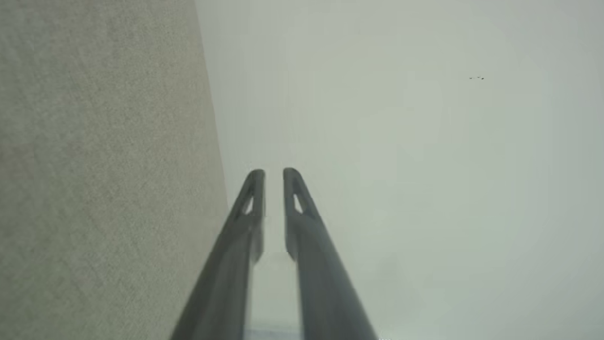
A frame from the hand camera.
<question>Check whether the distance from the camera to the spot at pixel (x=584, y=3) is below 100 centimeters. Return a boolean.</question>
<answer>true</answer>
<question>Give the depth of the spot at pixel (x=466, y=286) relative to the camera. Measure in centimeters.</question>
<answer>about 92 centimeters</answer>
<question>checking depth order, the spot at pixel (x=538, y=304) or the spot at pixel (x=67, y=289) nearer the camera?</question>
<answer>the spot at pixel (x=67, y=289)</answer>
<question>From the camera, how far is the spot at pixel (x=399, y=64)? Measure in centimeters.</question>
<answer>about 57 centimeters</answer>
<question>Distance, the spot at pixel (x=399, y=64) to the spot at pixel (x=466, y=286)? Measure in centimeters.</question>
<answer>about 76 centimeters</answer>
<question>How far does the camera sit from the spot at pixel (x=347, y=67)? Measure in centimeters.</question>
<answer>about 57 centimeters</answer>
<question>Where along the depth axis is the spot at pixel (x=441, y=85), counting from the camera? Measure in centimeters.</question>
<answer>about 60 centimeters</answer>
